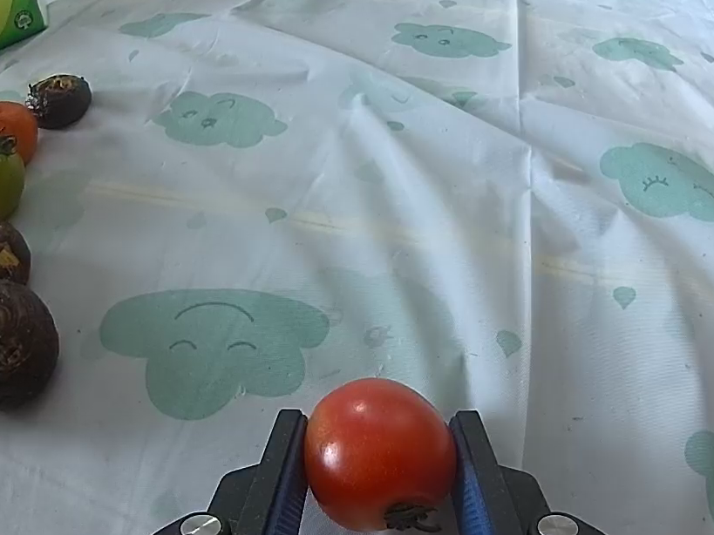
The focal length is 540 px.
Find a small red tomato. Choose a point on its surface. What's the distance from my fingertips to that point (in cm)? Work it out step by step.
Where the fingertips would meet: pixel (379, 435), depth ≈ 12.9 cm
Small red tomato: pixel (380, 453), depth ≈ 9.9 cm
Ahead = object depth − fingertip depth = 9.9 − 12.9 = -3.0 cm
Right of the fingertips ≈ 0.0 cm
Down from the fingertips ≈ -0.5 cm
Straight-line distance = √(ahead² + right² + down²) = √((-3.0)² + 0.0² + (-0.5)²) = 3.0 cm
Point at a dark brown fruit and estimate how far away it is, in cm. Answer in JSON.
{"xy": [3, 335], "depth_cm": 12.1}
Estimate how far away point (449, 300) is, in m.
0.155
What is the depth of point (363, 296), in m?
0.157
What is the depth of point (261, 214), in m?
0.182
